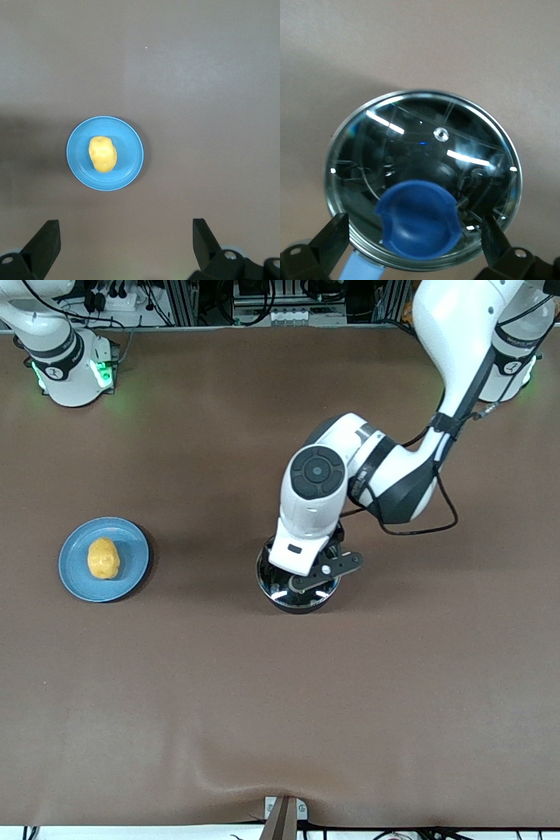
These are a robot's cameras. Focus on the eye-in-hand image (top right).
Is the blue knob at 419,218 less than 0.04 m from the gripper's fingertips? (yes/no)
Yes
